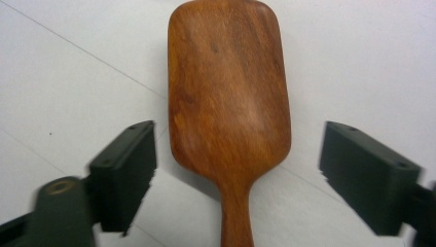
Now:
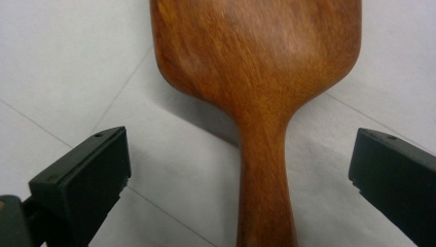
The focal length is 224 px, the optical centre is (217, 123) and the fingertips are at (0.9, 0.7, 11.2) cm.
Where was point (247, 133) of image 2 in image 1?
[226, 196]
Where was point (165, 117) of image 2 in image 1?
[171, 181]
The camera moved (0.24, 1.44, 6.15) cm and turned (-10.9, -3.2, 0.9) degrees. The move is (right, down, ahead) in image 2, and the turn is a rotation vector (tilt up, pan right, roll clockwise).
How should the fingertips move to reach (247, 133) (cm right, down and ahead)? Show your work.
In image 1: (226, 196)
Lens distortion: small
Without the rotation = (226, 196) rotated by (10.9, 3.2, -0.9) degrees = (239, 151)
Parallax in y = 151 − 133 = 18 px
Pixels from centre = 151 − 123 = 28 px
Depth = (focal length × move down − pixels from centre × move ahead) ÷ parallax = (224 × 1.44 − 28 × 6.15) ÷ 18 = (322.56 − 172.2) ÷ 18 = 150.36 ÷ 18 = 8.4 cm
Right of the camera = (x − centre x) × depth ÷ focal length = (247 − 217) × 8.4 ÷ 224 = 1.1 cm
Down from the camera = (y − centre y) × depth ÷ focal length = (133 − 123) × 8.4 ÷ 224 = 0.4 cm
From the fingertips = (right, down, depth) − fingertips = (1.1, 0.4, 8.4) − (0.9, 0.7, 11.2) = (0.2, -0.3, -2.8) cm
Between the fingers? maybe
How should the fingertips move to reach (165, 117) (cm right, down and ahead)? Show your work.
In image 1: (171, 181)
Lens distortion: small
Without the rotation = (171, 181) rotated by (10.9, 3.2, -0.9) degrees = (186, 137)
Parallax in x = 186 − 165 = 21 px
Pixels from centre = 186 − 217 = -31 px
Depth = (focal length × move right − pixels from centre × move ahead) ÷ parallax = (224 × 0.24 − (-31) × 6.15) ÷ 21 = (53.76 − (-190.65)) ÷ 21 = 244.41 ÷ 21 = 11.6 cm
Right of the camera = (x − centre x) × depth ÷ focal length = (165 − 217) × 11.6 ÷ 224 = -2.7 cm
Down from the camera = (y − centre y) × depth ÷ focal length = (117 − 123) × 11.6 ÷ 224 = -0.3 cm
From the fingertips = (right, down, depth) − fingertips = (-2.7, -0.3, 11.6) − (0.9, 0.7, 11.2) = (-3.6, -1.0, 0.4) cm
Between the fingers? maybe
